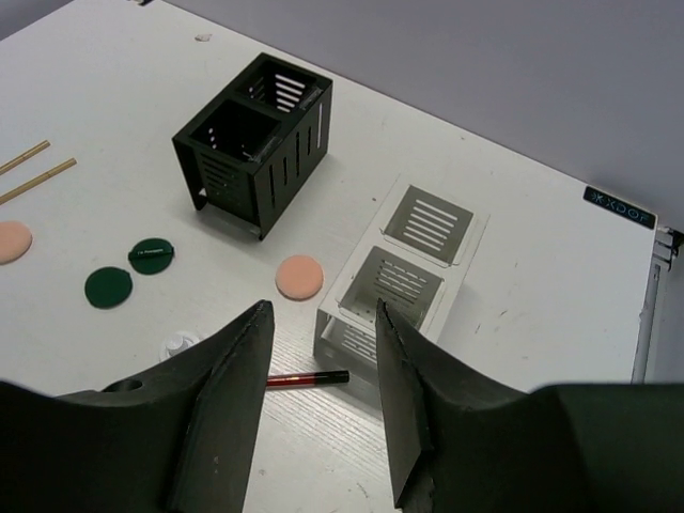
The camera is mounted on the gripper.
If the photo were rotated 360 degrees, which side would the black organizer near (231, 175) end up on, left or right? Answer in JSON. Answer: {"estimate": "left"}
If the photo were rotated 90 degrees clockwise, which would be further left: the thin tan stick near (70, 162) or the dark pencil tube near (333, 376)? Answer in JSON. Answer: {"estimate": "the dark pencil tube"}
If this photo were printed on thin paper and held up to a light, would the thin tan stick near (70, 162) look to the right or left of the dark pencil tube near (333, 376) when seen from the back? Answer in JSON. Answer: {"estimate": "right"}
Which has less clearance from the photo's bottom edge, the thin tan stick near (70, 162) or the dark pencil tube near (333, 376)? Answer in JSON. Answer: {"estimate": "the dark pencil tube"}
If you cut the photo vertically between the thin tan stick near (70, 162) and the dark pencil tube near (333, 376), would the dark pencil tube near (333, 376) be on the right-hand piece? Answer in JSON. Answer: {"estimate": "yes"}
